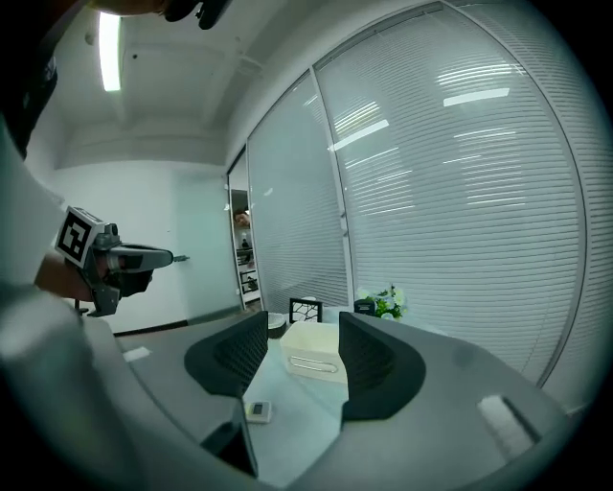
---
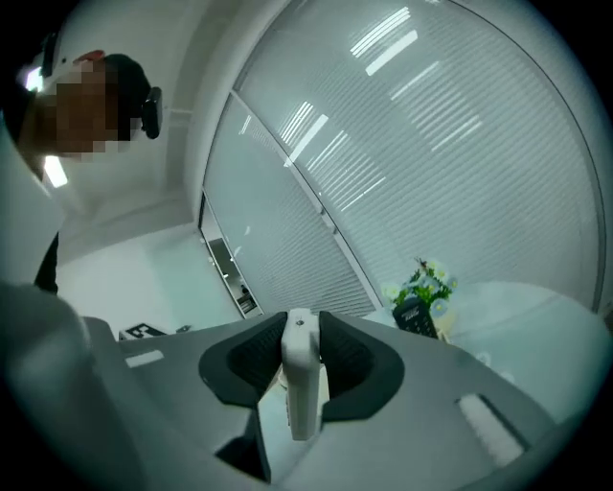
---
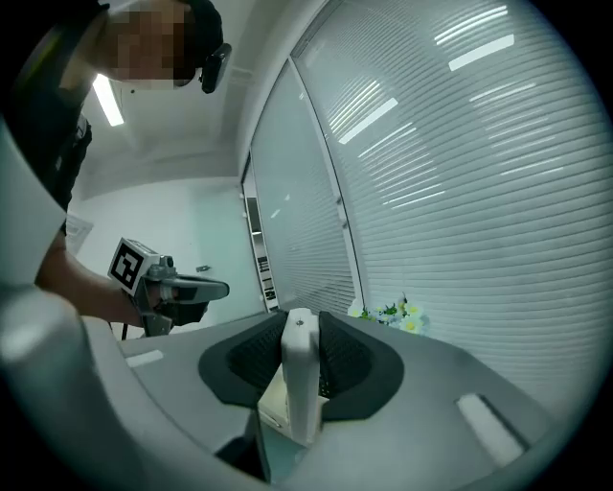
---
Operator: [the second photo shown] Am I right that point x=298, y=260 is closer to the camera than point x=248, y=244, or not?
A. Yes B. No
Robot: A
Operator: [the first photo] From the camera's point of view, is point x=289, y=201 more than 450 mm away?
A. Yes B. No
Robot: A
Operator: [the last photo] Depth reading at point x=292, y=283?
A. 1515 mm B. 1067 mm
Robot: B
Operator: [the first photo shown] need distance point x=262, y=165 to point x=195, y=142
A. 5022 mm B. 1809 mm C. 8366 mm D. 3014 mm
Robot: B
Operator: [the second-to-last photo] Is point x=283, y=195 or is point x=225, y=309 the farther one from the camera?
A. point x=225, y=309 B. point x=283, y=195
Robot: A
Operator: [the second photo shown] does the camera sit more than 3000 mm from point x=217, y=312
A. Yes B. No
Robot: B
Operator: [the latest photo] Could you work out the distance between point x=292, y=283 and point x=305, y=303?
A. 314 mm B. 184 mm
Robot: B
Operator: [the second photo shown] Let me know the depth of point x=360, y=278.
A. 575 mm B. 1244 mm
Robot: A
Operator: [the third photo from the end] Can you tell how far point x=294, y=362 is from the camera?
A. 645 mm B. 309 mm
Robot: B
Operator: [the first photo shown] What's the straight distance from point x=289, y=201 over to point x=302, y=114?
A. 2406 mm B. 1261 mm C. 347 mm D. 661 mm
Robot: D
